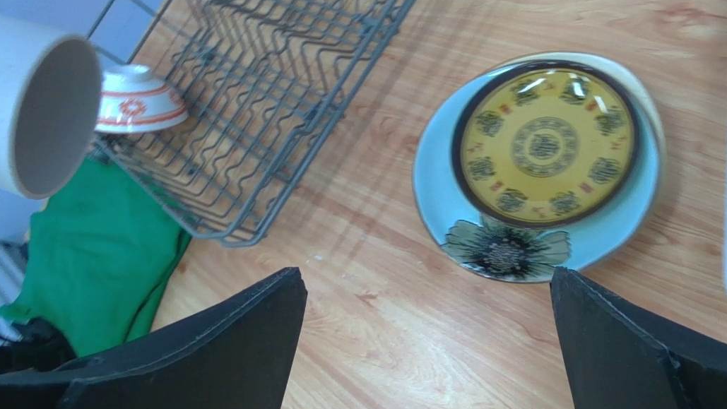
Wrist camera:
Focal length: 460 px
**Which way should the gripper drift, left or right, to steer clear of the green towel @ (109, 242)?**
right

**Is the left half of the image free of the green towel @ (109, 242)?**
no

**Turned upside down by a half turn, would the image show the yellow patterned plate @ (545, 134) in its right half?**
no

